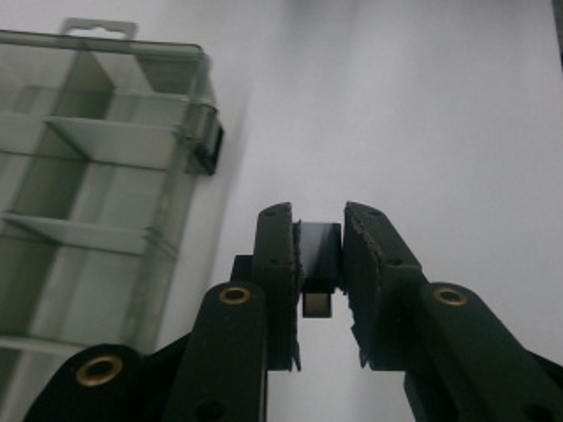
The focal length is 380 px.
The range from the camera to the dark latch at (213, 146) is 19.5 cm.
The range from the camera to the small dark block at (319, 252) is 9.1 cm.
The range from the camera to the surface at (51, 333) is 18.2 cm.
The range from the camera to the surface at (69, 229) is 16.4 cm.
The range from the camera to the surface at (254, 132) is 21.8 cm.
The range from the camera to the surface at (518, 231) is 19.2 cm.
